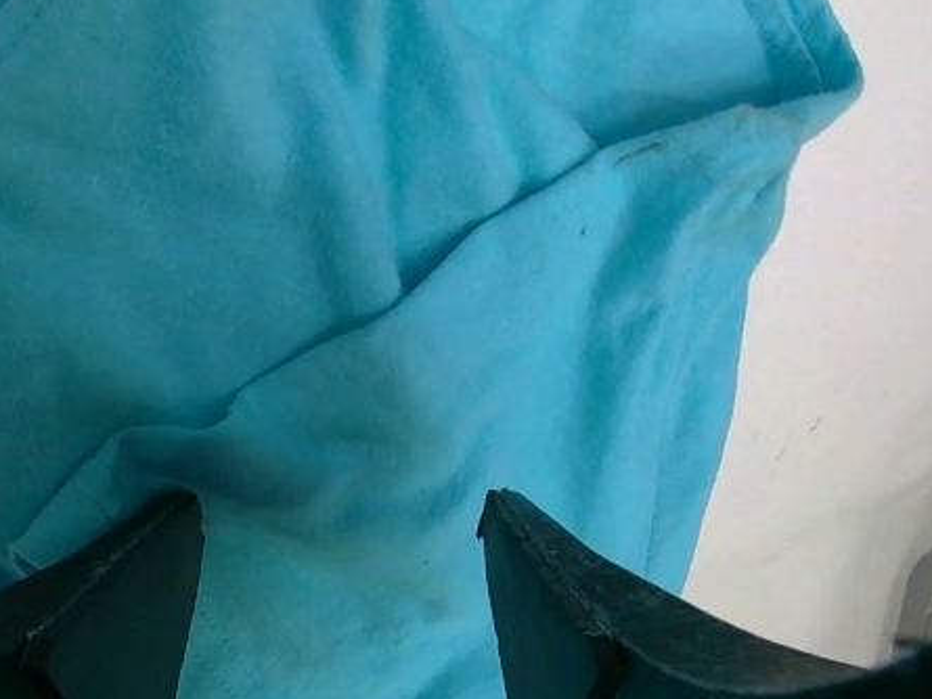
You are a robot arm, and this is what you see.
depth of the cloth at pixel column 338, row 218
Give it in m. Return JSON. -> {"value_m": 0.142}
Is the pointing axis of your fingers within 0.02 m of the cloth at pixel column 338, row 218? Return JSON. -> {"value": false}
